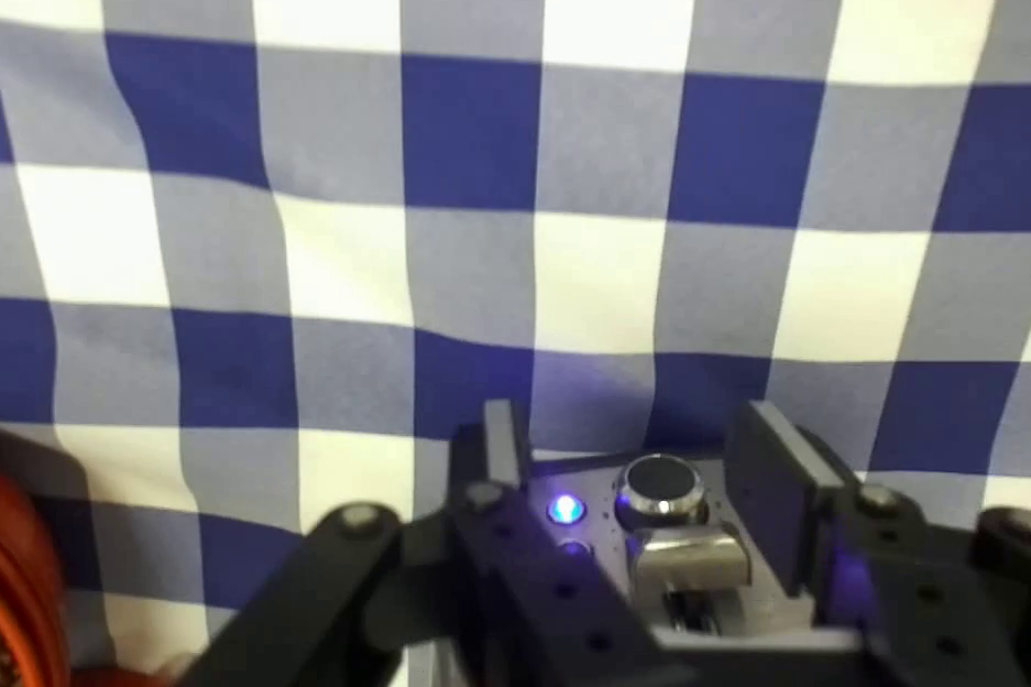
object width the round knob at (658,481) ... 24 millimeters.
the blue light at (566,509) z distance from camera ... 241 millimeters.
